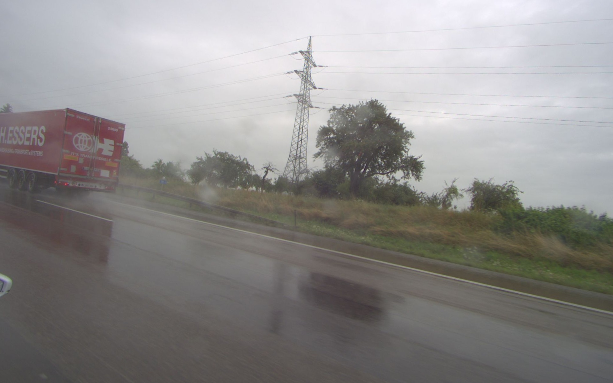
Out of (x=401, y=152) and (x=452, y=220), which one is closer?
(x=452, y=220)

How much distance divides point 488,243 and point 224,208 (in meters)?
13.8

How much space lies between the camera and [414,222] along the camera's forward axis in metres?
17.2

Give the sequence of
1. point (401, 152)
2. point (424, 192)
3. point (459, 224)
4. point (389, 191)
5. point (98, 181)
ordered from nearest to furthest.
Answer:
point (98, 181) → point (459, 224) → point (401, 152) → point (424, 192) → point (389, 191)

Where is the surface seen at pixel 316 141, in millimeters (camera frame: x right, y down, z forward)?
(1134, -7415, 41724)

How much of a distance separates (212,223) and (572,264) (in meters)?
14.6

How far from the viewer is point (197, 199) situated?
24.1 metres

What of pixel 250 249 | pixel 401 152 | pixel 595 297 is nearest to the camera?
pixel 250 249

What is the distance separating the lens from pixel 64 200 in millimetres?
12346

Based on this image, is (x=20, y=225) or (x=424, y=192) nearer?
(x=20, y=225)

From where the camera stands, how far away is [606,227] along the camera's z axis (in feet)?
45.7

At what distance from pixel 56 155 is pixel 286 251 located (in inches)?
453

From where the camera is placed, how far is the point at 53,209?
13214mm

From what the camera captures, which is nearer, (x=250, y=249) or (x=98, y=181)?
(x=250, y=249)

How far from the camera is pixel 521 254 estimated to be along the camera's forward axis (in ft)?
44.0

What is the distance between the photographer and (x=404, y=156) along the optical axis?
36.0m

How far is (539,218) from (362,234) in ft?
27.8

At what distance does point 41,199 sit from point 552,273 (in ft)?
63.6

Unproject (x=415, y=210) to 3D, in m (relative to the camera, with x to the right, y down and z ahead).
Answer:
(6.23, 0.60, 18.22)

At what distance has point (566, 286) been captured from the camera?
1012 cm

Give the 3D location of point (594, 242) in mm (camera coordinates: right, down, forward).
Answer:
(12320, 1758, 13551)

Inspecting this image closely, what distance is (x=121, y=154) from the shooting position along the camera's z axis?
15.3 m

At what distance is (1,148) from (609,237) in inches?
1223
